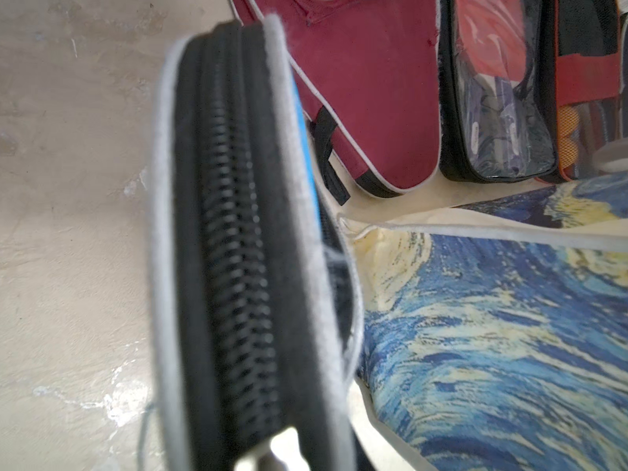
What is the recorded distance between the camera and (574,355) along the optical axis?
140 millimetres

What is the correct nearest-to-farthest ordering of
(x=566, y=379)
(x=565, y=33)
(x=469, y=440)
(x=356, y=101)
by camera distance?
(x=566, y=379) < (x=469, y=440) < (x=356, y=101) < (x=565, y=33)

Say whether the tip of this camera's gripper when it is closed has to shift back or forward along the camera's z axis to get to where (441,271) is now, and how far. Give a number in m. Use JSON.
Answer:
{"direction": "forward", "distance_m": 0.085}

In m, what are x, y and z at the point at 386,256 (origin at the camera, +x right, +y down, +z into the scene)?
(0.053, 0.015, 0.211)

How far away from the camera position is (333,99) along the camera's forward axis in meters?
0.22

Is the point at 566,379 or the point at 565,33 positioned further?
the point at 565,33

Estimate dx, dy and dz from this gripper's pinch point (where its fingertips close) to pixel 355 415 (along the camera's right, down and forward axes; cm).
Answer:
(4.8, 10.1, 14.9)

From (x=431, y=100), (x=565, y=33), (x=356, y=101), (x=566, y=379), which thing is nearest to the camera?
(x=566, y=379)

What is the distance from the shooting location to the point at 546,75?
377 mm

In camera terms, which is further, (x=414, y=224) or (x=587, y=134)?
(x=587, y=134)

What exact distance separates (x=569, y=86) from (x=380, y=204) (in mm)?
308

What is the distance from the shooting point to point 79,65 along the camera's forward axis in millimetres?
158

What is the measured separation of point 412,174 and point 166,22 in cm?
23.7

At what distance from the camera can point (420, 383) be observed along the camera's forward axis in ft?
0.63

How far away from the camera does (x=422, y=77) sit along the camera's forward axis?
0.26m

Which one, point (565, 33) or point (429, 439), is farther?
point (565, 33)

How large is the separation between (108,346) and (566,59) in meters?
0.58

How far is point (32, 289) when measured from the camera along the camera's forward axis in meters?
0.15

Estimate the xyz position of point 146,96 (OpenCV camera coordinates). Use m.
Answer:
(-0.124, -0.097, 0.178)

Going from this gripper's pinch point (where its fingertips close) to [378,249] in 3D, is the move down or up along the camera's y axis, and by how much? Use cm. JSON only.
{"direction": "up", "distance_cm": 3.8}

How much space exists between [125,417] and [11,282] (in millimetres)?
115

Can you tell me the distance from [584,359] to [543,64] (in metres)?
0.39

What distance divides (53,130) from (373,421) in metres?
0.31

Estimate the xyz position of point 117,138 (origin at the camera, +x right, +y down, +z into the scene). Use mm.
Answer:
(-141, -65, 169)

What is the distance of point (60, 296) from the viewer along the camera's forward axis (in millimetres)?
155

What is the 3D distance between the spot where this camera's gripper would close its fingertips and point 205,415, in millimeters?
44

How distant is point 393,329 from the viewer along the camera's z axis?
20.4cm
